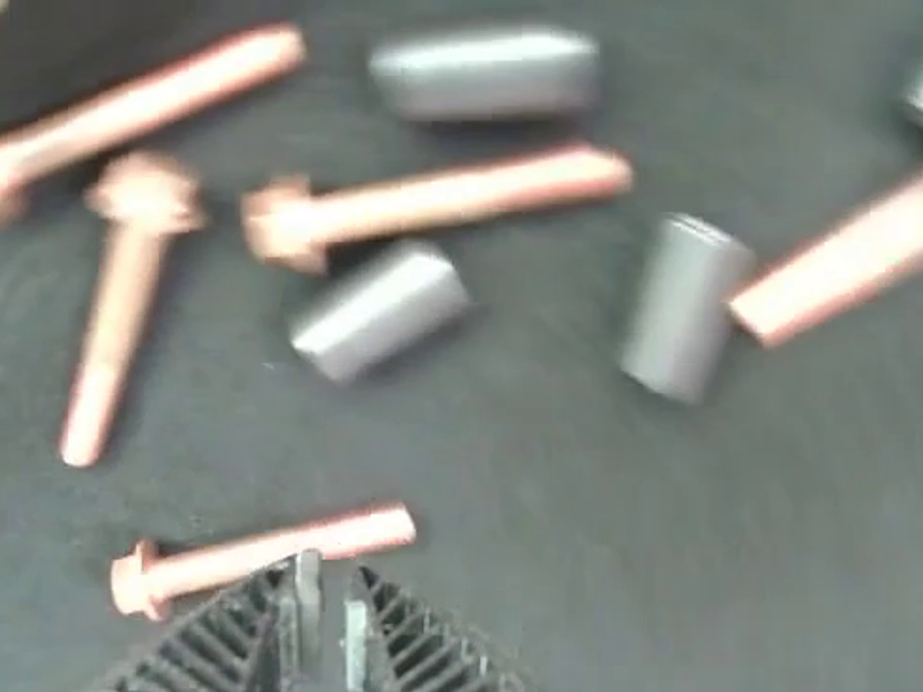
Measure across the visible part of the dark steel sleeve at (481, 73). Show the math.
True size: about 4.3 cm
Edges: (374, 81), (601, 65)
Size in pixels = sqrt((601 - 374)^2 + (81 - 65)^2) = 228 px
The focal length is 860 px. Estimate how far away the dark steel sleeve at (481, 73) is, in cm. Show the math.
Depth = focal length * true size / size in pixels = 860 * 4.3 / 228 = 16.2 cm
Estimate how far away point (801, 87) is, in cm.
16.7
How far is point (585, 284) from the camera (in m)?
0.18
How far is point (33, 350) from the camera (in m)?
0.19
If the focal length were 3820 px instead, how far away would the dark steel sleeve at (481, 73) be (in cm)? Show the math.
Depth = focal length * true size / size in pixels = 3820 * 4.3 / 228 = 72.0 cm
